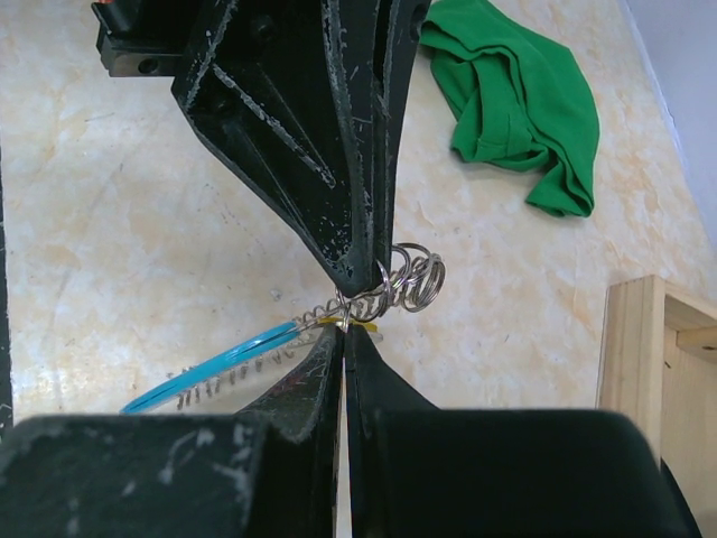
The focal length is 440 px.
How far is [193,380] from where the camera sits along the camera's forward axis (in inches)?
11.28

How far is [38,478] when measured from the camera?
3.1 centimetres

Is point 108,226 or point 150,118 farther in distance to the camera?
point 150,118

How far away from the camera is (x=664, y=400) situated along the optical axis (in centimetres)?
43.0

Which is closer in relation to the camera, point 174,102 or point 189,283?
point 189,283

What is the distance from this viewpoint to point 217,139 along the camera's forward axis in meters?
0.139

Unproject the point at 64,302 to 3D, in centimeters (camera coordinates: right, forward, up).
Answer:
(-18.7, 27.7, -1.9)

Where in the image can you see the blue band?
[211,371]

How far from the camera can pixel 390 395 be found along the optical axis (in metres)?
0.085

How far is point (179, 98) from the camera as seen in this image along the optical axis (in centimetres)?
13.3

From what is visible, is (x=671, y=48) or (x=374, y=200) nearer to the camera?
(x=374, y=200)

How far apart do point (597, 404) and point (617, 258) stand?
161 mm

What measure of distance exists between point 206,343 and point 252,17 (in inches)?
9.14

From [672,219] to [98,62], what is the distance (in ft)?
1.994

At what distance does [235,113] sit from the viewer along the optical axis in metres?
0.140

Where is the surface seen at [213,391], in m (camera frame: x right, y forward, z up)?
(-0.097, 0.293, -0.080)

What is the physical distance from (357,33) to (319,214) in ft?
0.170

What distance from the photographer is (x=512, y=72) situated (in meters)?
0.394
